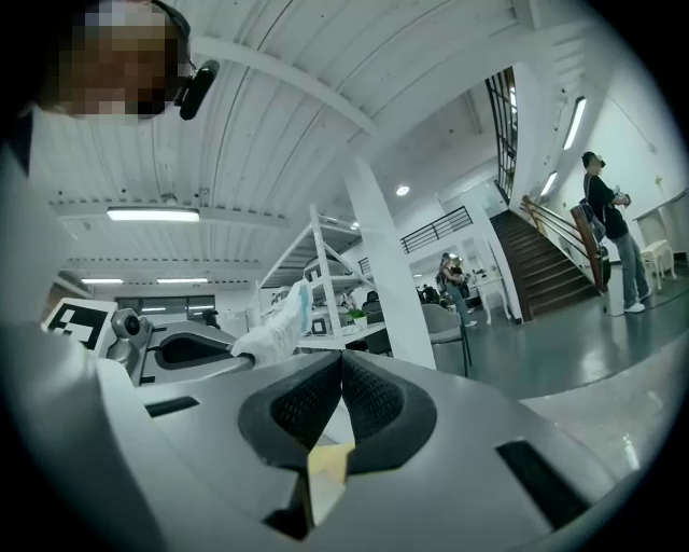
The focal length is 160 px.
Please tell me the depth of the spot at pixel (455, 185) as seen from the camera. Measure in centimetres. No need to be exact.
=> 539
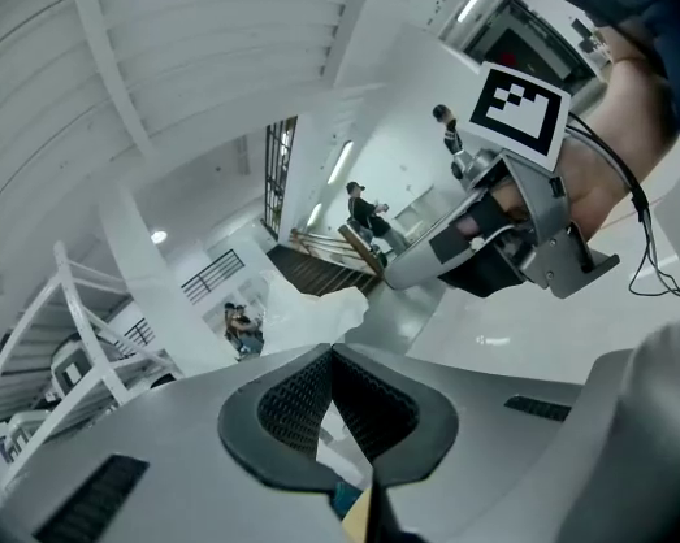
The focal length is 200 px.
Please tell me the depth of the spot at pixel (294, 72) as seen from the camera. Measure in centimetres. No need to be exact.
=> 137
